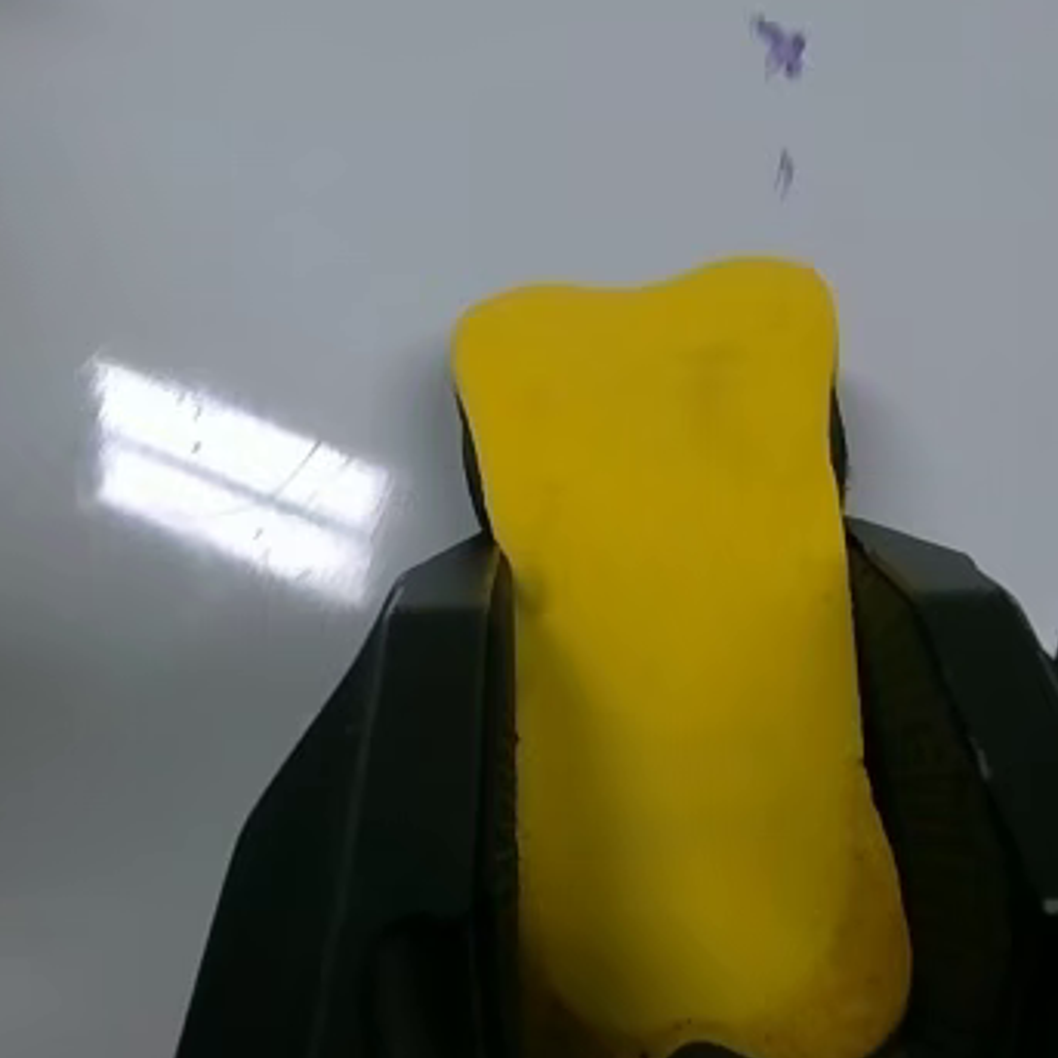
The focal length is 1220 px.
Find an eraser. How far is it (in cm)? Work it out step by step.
Position in the image: (680, 652)
Edges: (644, 285), (722, 1049)
Apparent span = √((722 - 644)² + (1049 - 285)²) = 768 px
True span ≈ 6.3 cm
Depth = focal length × true span / apparent span = 1220 × 6.3 / 768 = 10.0 cm
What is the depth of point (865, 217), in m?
0.139
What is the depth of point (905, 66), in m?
0.144
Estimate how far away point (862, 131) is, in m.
0.142
